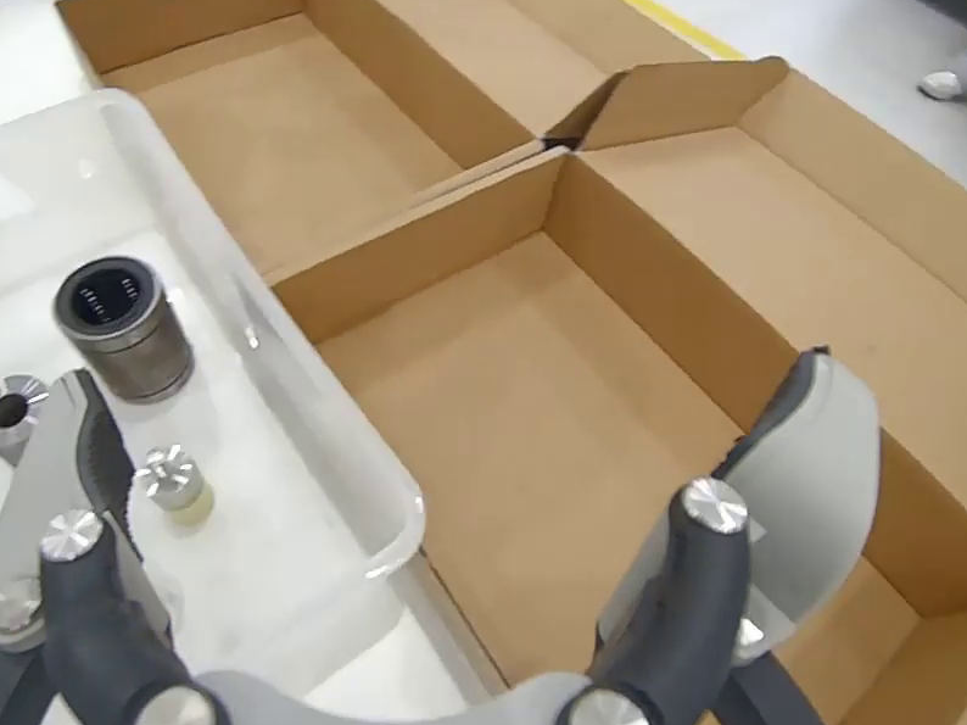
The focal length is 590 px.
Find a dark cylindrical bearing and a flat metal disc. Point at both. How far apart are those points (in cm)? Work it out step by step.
Dark cylindrical bearing: pixel (126, 328), depth ≈ 27.2 cm
Flat metal disc: pixel (3, 411), depth ≈ 27.1 cm
Offset across the image ≈ 7.1 cm
Depth offset = 27.2 - 27.1 = 0.1 cm
Straight-line distance = √(offset across the image² + depth offset²) = √(7.1² + 0.1²) = 7.1 cm
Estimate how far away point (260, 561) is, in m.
0.29
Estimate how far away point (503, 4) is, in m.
0.57
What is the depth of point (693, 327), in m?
0.34
